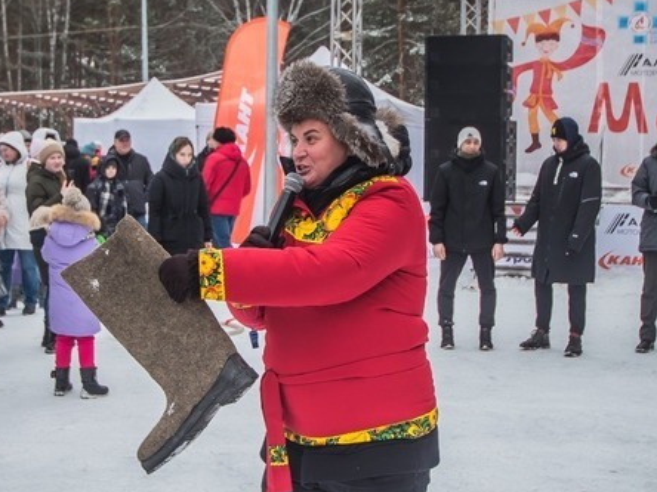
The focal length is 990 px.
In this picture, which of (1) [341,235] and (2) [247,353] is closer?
(1) [341,235]

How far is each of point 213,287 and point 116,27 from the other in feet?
120

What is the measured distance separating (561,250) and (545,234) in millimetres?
199

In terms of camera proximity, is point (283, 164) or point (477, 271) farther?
point (477, 271)

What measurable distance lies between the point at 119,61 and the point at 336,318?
121 feet

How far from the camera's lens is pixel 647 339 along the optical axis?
24.8ft

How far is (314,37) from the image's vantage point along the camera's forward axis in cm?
3204

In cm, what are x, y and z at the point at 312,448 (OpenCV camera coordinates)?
(-4, 45, 221)

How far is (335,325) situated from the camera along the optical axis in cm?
217

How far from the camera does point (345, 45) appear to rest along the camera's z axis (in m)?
22.5

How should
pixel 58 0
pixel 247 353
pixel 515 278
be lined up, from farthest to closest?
pixel 58 0, pixel 515 278, pixel 247 353

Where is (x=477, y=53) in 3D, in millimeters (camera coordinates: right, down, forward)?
(1563, -2028, 10482)

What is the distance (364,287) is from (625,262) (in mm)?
9951

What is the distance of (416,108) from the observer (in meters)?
14.7

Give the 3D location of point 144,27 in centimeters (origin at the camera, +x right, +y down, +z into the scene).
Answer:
(-501, -596, 2658)

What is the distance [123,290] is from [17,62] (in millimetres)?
38011

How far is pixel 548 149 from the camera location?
12.6m

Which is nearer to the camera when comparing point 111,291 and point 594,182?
point 111,291

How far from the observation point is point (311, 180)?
2.24m

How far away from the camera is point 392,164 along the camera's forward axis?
2304mm

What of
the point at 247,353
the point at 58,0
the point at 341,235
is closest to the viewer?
the point at 341,235

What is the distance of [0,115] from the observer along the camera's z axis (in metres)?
38.4

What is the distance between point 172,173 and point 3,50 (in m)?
32.4
